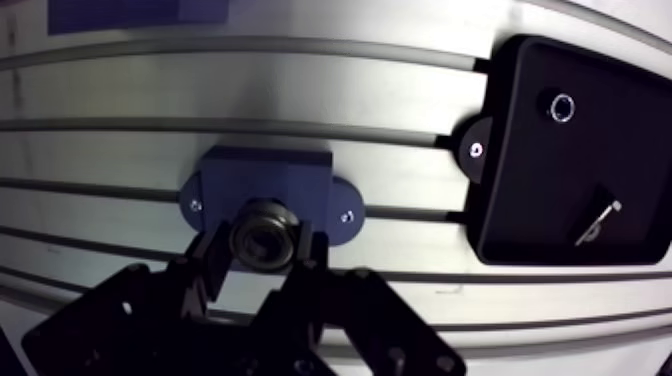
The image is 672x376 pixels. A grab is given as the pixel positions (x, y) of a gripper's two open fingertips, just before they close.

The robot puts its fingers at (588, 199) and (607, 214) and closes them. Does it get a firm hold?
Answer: Yes

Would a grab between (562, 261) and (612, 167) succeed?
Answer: No

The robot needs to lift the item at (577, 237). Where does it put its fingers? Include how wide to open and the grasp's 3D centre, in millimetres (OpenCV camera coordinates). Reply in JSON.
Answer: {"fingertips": [[580, 210], [603, 226]], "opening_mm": 33, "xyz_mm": [194, 15, 237]}

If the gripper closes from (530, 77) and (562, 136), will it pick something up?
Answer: Yes

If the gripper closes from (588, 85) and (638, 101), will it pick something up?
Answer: No

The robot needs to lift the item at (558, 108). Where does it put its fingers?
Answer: [[541, 135], [563, 71]]

